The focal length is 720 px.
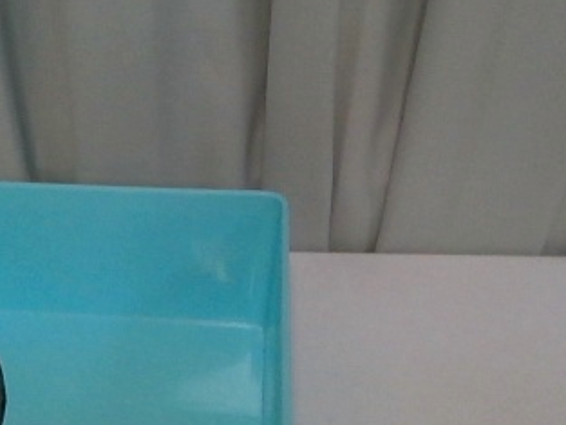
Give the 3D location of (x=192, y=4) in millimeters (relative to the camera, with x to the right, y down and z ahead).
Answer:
(-56, -129, 444)

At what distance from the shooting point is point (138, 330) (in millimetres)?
475

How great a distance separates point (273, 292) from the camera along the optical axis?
432 mm

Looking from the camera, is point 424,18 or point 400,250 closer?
point 424,18

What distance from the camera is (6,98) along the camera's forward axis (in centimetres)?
46.5

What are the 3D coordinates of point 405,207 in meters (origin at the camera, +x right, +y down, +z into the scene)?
(0.089, -0.004, 0.543)

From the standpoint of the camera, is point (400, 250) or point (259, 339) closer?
point (259, 339)

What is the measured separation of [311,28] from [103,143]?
16.5 centimetres

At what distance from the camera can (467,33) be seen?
0.459 m

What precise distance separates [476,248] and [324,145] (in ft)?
0.534

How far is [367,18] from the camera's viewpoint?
0.457m

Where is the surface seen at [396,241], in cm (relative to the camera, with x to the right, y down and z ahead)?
(8.7, 2.2, 56.8)

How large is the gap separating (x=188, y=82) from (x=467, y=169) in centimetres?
20.6

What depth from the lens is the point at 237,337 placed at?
0.476 m

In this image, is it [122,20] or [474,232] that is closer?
[122,20]

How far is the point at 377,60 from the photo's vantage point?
474 mm

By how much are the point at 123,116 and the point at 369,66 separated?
16.7cm

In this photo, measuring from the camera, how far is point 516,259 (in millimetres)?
581

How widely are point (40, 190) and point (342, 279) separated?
0.229 m

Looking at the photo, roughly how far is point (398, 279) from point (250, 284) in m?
0.129

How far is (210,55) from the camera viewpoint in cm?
46.5
